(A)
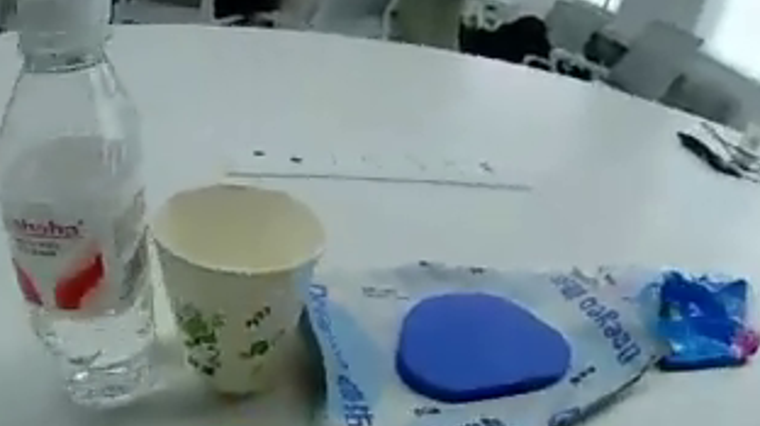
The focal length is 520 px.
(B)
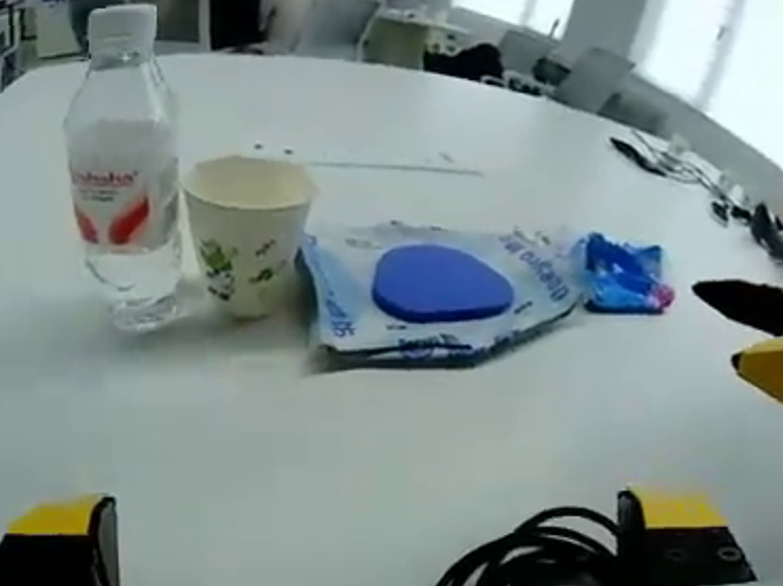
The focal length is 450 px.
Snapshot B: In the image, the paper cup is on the left.
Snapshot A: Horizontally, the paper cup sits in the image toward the left.
